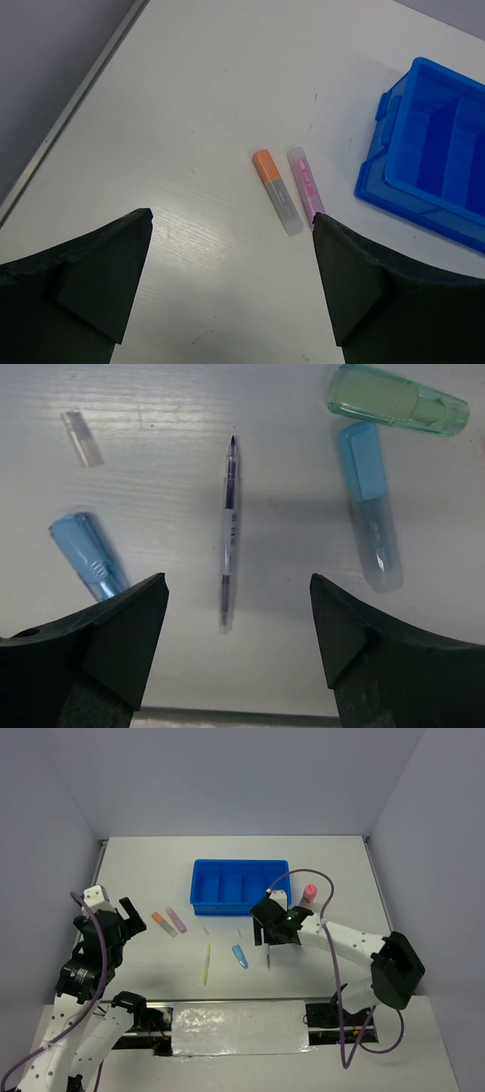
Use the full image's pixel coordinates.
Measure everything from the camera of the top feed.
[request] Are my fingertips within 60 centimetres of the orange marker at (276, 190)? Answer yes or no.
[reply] yes
